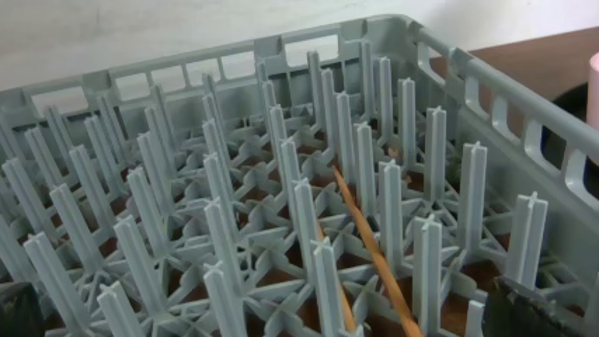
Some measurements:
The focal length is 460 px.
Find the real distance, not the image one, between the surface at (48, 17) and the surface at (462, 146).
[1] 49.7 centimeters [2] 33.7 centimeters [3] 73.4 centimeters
[1] 49.7 centimeters
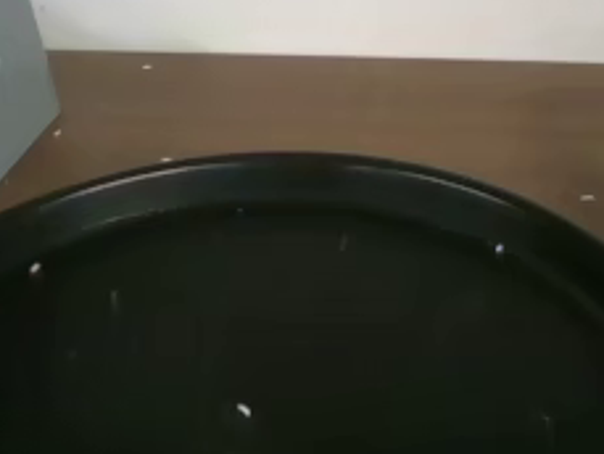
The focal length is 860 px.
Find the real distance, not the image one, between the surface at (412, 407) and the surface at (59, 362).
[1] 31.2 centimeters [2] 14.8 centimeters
[2] 14.8 centimeters
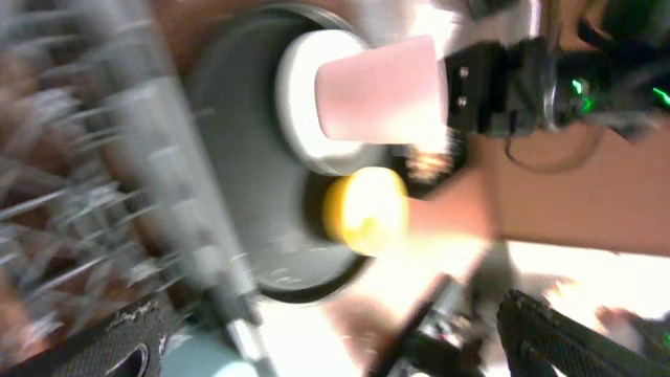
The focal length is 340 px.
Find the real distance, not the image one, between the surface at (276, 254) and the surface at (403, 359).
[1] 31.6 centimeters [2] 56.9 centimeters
[1] 31.6 centimeters
